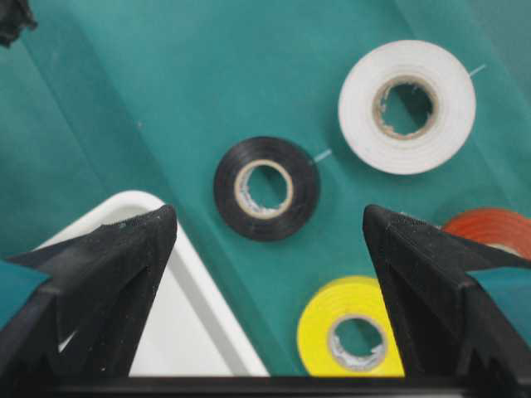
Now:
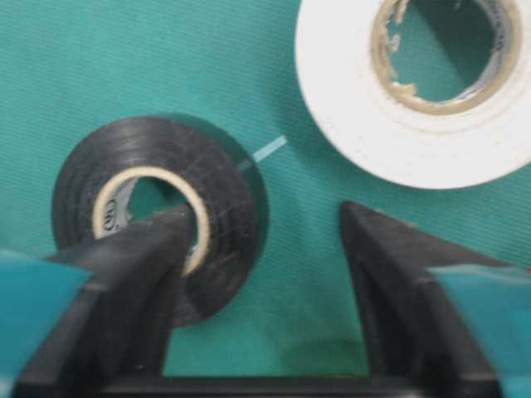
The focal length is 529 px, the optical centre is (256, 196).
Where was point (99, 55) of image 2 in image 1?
[238, 106]
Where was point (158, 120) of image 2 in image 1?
[271, 138]
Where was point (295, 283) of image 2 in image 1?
[332, 224]
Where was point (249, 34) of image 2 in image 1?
[315, 99]
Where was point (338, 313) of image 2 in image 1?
[354, 240]
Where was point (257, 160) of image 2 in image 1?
[316, 161]
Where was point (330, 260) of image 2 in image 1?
[351, 212]
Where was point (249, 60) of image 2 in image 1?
[314, 112]
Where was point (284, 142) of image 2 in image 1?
[330, 151]
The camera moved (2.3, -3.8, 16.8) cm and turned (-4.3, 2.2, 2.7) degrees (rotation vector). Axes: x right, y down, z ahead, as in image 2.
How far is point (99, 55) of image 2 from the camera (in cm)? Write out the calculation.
Same point in image 1: (238, 106)
Lens distortion: small
With the camera's turn undone = (238, 106) rotated by (4.3, -2.2, -2.7) degrees = (212, 66)
Parallax in x = 212 − 99 = 113 px
Pixels from centre = 212 − 256 = -44 px
Depth = (focal length × move right − pixels from centre × move ahead) ÷ parallax = (529 × 2.3 − (-44) × 16.8) ÷ 113 = (1216.7 − (-739.2)) ÷ 113 = 1955.9 ÷ 113 = 17.3 cm
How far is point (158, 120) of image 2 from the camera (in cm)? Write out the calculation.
Same point in image 1: (271, 138)
Lens distortion: small
With the camera's turn undone = (271, 138) rotated by (4.3, -2.2, -2.7) degrees = (247, 97)
Parallax in x = 247 − 158 = 89 px
Pixels from centre = 247 − 256 = -9 px
Depth = (focal length × move right − pixels from centre × move ahead) ÷ parallax = (529 × 2.3 − (-9) × 16.8) ÷ 89 = (1216.7 − (-151.2)) ÷ 89 = 1367.9 ÷ 89 = 15.4 cm
